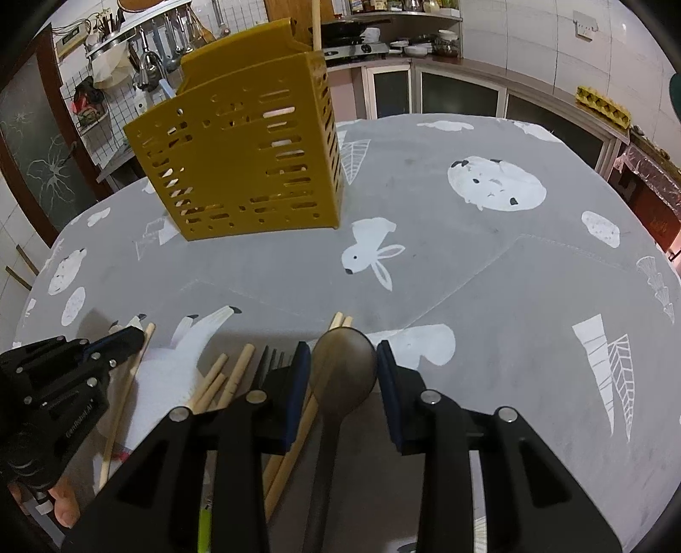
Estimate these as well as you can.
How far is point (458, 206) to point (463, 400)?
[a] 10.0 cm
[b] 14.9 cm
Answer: b
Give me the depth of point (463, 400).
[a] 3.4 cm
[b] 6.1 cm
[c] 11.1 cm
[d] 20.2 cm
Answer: c
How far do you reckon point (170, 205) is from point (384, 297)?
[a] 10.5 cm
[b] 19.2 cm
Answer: b
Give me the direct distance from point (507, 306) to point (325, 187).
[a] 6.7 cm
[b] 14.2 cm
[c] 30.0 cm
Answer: b
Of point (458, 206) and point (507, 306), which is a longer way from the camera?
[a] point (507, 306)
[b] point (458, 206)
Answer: b
